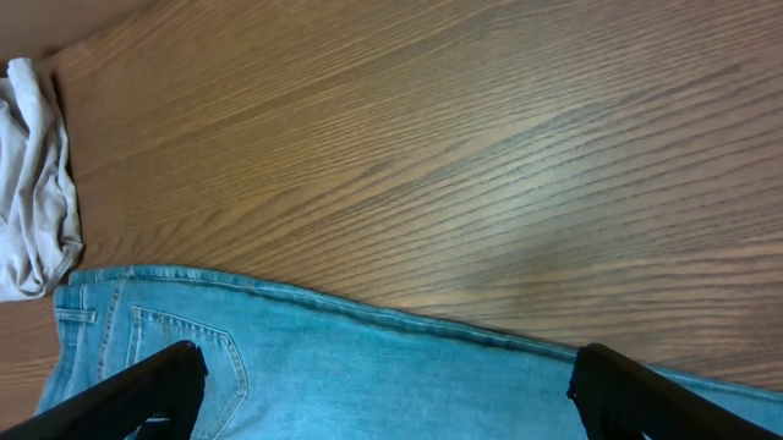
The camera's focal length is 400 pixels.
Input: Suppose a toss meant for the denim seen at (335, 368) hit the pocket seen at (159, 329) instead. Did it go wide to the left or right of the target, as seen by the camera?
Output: Left.
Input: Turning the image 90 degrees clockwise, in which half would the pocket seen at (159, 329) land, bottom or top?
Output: Top.
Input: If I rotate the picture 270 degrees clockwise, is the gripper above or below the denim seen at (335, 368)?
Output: Above.
